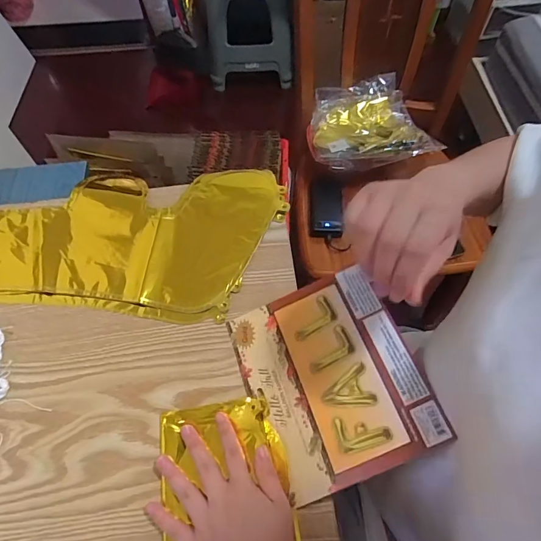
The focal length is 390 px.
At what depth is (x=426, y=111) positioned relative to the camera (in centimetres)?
105.7

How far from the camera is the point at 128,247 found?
495 millimetres

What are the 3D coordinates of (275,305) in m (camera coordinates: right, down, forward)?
(0.005, 0.039, 0.436)

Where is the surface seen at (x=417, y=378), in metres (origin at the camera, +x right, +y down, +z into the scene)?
(0.131, 0.096, 0.348)

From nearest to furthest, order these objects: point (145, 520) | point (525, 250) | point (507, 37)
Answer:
point (525, 250), point (145, 520), point (507, 37)

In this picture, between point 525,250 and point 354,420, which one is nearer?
point 525,250

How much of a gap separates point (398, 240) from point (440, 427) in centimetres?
16.7

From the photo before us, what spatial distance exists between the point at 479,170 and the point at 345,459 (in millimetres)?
283

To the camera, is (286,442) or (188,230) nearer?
(286,442)

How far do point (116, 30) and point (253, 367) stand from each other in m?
2.247

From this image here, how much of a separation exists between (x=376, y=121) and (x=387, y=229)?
823mm

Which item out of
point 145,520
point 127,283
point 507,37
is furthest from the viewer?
point 507,37

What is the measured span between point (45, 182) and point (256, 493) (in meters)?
0.514

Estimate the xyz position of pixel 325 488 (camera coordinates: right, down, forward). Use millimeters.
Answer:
(49, 192, 343)

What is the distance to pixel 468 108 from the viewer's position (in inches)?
66.60

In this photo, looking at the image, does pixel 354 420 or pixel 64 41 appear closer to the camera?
pixel 354 420

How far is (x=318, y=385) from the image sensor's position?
0.385m

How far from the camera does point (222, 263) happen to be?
0.478 meters

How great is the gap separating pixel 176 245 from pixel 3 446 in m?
0.274

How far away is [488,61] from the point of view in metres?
1.593

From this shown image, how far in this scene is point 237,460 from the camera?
1.190 ft

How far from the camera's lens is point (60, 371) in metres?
0.421

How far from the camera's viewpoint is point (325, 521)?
35.1cm
